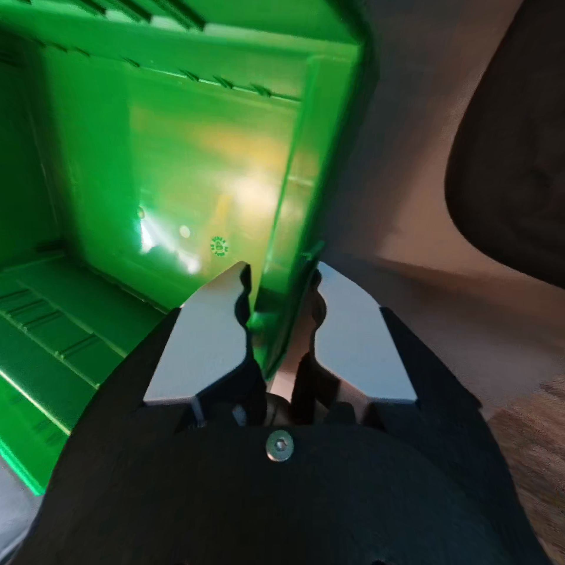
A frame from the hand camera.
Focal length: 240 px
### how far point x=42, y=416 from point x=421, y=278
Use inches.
18.1

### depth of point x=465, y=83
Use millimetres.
91

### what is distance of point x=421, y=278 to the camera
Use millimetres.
123

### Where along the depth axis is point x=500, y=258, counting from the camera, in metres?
0.097

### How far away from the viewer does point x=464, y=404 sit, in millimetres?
60

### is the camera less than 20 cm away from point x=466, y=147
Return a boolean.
True

